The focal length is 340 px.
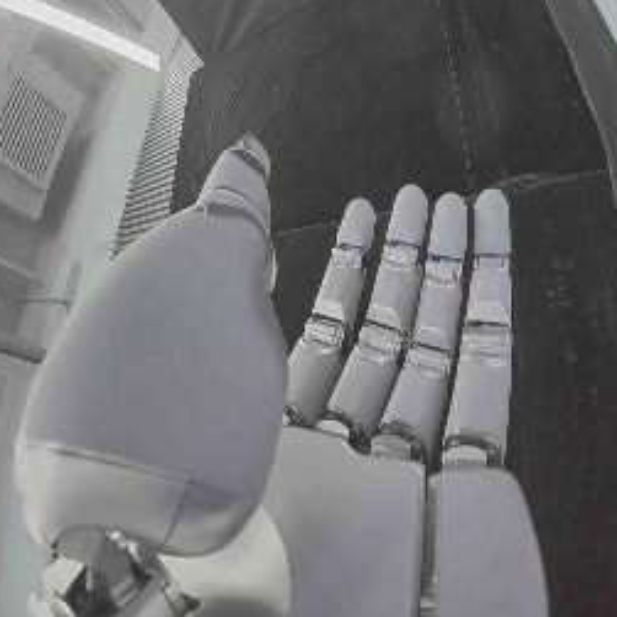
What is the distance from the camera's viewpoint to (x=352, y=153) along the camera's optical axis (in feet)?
2.638

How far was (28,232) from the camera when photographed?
1.577 metres

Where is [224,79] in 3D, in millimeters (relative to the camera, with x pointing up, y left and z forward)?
(697, 306, 1108)

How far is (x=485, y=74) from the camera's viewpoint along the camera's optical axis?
25.83 inches

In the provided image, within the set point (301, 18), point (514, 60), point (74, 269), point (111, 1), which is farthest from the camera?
point (111, 1)

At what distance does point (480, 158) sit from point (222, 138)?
0.808m

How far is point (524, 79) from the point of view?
0.612 meters

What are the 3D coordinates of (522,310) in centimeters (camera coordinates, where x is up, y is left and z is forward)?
(-2.0, -43.4, 61.7)

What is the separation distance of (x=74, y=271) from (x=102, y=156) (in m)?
0.707

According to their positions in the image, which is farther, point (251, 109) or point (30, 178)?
point (30, 178)

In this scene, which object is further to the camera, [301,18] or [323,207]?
[301,18]

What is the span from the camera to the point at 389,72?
0.779 m

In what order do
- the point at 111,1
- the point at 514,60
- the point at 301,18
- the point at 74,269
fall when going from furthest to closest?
the point at 111,1
the point at 74,269
the point at 301,18
the point at 514,60

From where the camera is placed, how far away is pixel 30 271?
1.615 m

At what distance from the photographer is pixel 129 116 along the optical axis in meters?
1.625

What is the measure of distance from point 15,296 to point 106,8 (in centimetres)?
174.3

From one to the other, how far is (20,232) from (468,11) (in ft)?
7.871

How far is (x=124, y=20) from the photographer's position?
1.725 meters

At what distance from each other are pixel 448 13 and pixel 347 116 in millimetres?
364

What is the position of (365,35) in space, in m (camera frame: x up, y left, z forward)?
(0.619, -0.187, 0.826)

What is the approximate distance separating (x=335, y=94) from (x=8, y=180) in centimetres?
188.2

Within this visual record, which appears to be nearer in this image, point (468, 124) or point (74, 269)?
point (468, 124)

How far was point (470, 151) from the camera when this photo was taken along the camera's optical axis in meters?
0.673
